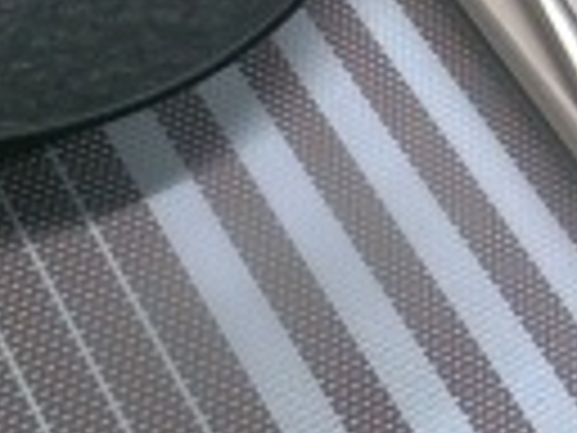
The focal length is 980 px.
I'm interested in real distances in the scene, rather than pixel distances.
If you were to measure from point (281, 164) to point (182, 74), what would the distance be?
3.2 centimetres

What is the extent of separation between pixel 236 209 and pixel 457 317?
0.05 metres

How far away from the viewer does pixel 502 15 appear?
0.23 meters

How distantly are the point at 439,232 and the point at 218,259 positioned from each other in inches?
1.91

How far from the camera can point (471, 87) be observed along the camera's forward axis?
0.23 m

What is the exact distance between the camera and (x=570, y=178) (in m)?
0.22

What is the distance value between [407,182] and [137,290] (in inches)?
2.53

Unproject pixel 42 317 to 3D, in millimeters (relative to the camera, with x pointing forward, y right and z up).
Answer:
(184, -46, -19)

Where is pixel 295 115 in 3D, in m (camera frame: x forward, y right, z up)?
(0.218, 0.001, 0.022)

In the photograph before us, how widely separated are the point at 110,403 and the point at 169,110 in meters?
0.07

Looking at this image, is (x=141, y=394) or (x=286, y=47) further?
(x=286, y=47)

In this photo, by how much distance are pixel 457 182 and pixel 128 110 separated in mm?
76

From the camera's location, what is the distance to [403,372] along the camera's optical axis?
19.2cm

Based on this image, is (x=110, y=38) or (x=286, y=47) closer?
(x=110, y=38)

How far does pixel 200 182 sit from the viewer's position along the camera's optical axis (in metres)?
0.20

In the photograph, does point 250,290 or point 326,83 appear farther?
point 326,83

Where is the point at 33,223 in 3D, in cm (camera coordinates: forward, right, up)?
(19.3, -5.0, -0.2)

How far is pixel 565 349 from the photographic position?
0.20 metres

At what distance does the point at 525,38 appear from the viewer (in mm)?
236

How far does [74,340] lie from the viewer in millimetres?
183

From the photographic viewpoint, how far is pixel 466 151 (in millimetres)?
222
